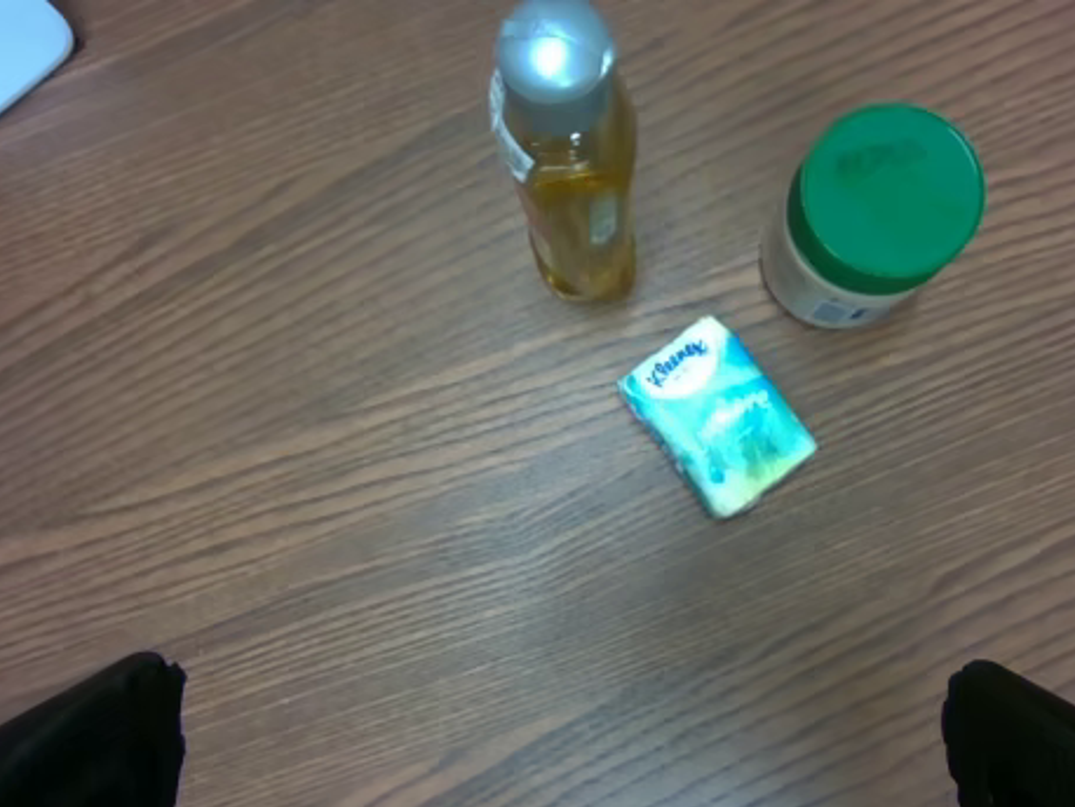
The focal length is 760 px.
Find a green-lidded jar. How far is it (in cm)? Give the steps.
Location: (879, 214)
Edge pixels: (781, 302), (954, 130)
Size in the image = √((954 - 781)² + (302 - 130)²) = 244 px
True size ≈ 9.1 cm
Depth = focal length · true size / size in the image = 760 · 9.1 / 244 = 28.3 cm
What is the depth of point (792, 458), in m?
0.317
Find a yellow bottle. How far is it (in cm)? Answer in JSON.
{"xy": [559, 104], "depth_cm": 20.4}
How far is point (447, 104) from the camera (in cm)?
37.2
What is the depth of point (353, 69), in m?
0.377
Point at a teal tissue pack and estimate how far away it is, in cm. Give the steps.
Location: (700, 395)
Edge pixels: (664, 348), (770, 486)
Size in the image = √((770 - 664)² + (486 - 348)²) = 174 px
True size ≈ 7.3 cm
Depth = focal length · true size / size in the image = 760 · 7.3 / 174 = 31.9 cm
